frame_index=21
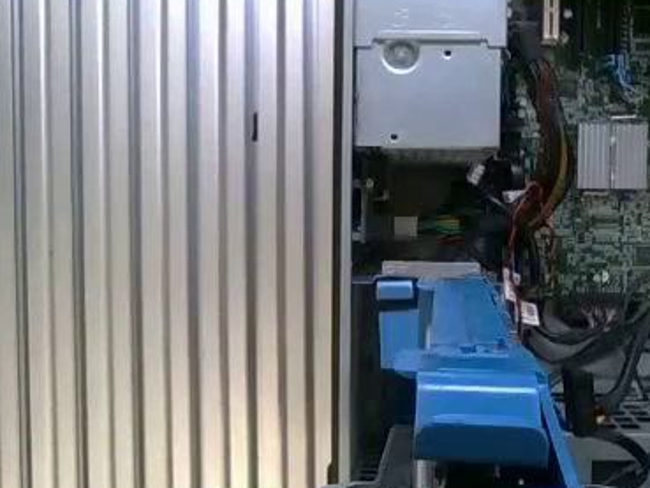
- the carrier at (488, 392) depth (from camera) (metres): 0.10
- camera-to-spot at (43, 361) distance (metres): 0.49
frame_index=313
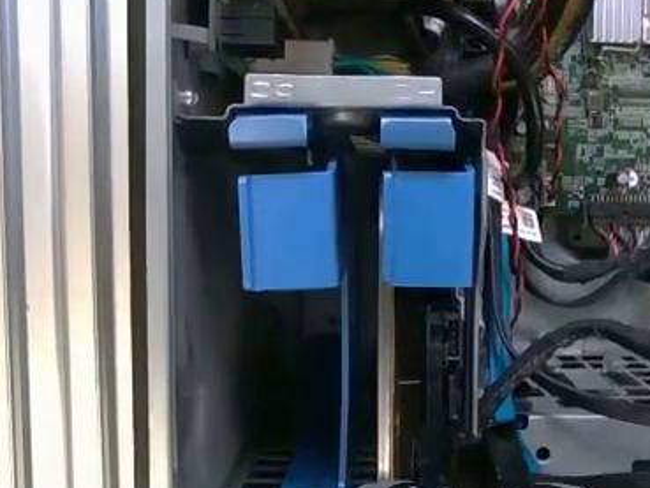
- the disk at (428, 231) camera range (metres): 0.16
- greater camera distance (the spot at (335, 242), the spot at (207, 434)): spot at (207, 434)
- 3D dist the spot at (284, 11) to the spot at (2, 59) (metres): 0.16
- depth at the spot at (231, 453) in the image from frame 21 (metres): 0.48
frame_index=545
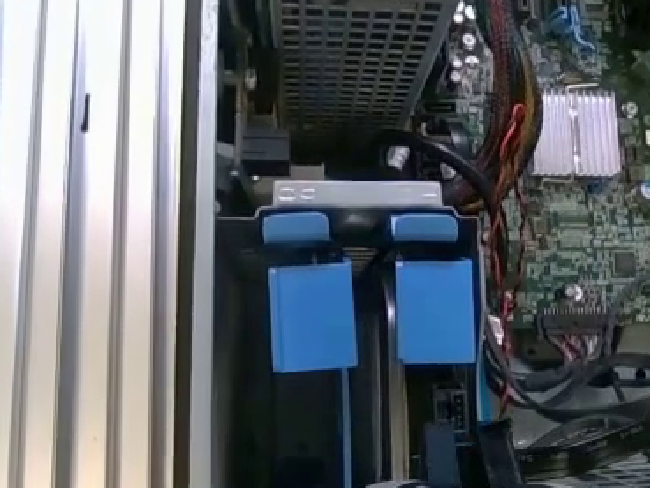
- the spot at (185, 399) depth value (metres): 0.16
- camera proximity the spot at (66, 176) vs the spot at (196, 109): spot at (196, 109)
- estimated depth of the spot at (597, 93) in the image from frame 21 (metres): 0.42
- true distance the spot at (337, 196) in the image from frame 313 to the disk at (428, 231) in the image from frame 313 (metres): 0.02
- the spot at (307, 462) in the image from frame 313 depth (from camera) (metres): 0.24
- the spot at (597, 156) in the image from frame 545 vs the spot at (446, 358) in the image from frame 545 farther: spot at (597, 156) in the image from frame 545
